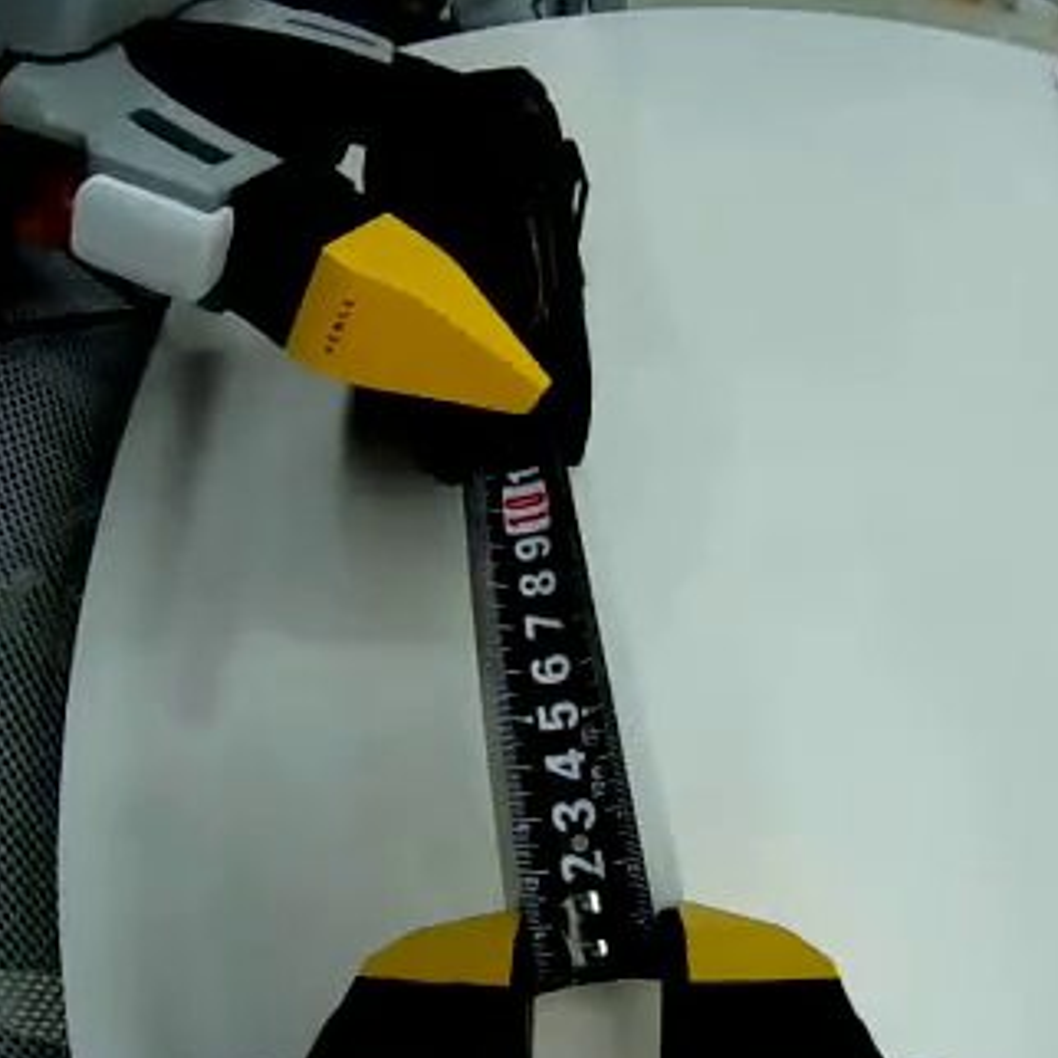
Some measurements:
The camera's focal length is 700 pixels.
Q: what depth is the tape measure at
A rough figure will do.
A: 4 inches
Q: I'm curious how wide the tape measure is. A rough figure will do.
A: 1 inch
